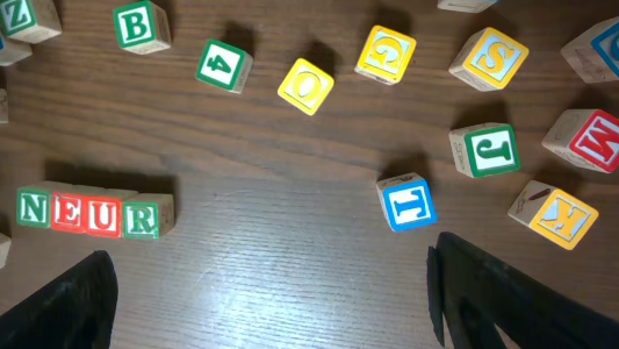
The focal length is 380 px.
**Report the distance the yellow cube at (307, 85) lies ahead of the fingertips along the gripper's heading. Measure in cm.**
Roughly 18 centimeters.

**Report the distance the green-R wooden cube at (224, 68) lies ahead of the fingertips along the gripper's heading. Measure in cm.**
Roughly 19 centimeters.

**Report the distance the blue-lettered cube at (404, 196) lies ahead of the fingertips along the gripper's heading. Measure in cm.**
Roughly 14 centimeters.

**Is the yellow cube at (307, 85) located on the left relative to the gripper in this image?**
No.

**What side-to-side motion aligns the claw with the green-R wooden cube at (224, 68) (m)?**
About 0.03 meters left.

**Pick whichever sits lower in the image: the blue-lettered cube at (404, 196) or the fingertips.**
The fingertips are lower in the image.

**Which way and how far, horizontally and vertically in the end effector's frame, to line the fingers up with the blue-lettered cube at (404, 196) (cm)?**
Move the gripper 9 centimeters right and 7 centimeters down.

